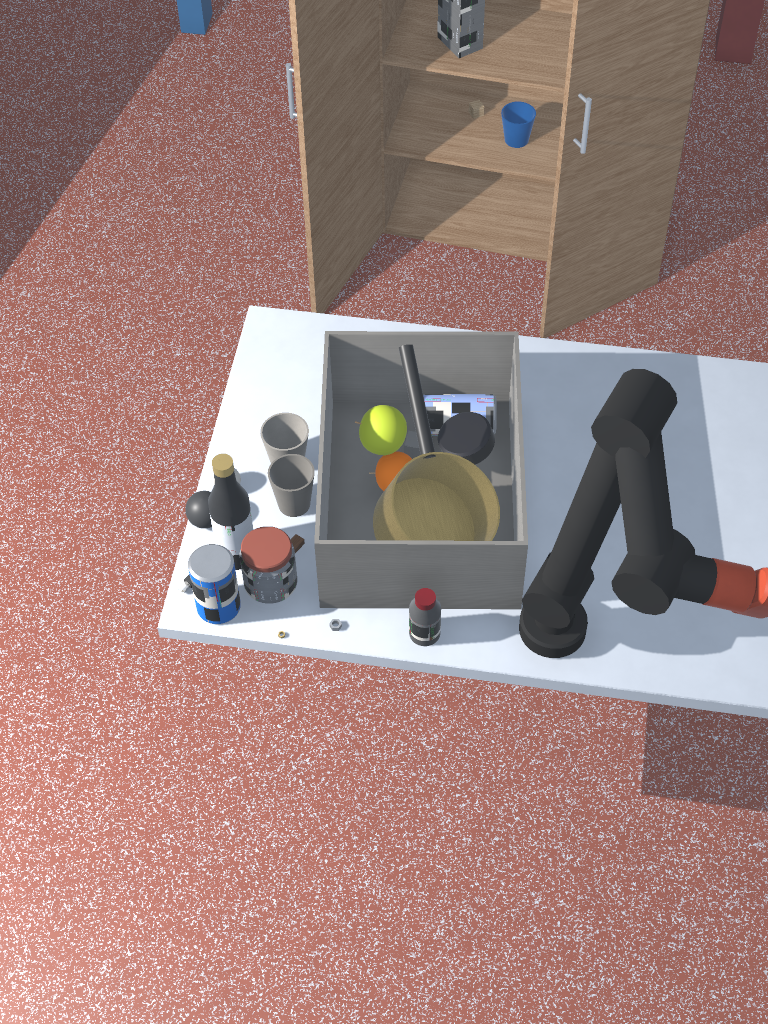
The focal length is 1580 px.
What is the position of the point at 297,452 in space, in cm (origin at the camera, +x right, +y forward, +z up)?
(-13.4, 244.7, 9.2)

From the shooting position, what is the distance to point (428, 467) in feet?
7.810

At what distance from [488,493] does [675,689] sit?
1.301 ft

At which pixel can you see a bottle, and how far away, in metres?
(229, 508), 2.274 metres

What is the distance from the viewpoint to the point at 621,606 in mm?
2348

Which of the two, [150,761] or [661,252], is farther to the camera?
[661,252]

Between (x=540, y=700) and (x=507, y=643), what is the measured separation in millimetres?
880

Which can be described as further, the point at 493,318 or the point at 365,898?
the point at 493,318

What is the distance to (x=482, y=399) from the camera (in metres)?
2.490

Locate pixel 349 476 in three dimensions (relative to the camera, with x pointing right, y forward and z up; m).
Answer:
(-0.055, 2.491, 0.056)

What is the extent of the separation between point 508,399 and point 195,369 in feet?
4.259

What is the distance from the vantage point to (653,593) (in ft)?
6.150

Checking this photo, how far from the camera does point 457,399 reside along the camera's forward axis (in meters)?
2.491

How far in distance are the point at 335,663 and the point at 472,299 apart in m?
1.055

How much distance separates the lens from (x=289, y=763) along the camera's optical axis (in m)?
3.089

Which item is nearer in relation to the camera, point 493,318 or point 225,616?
point 225,616

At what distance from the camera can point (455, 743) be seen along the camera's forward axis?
3.109m

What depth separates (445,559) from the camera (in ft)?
7.355
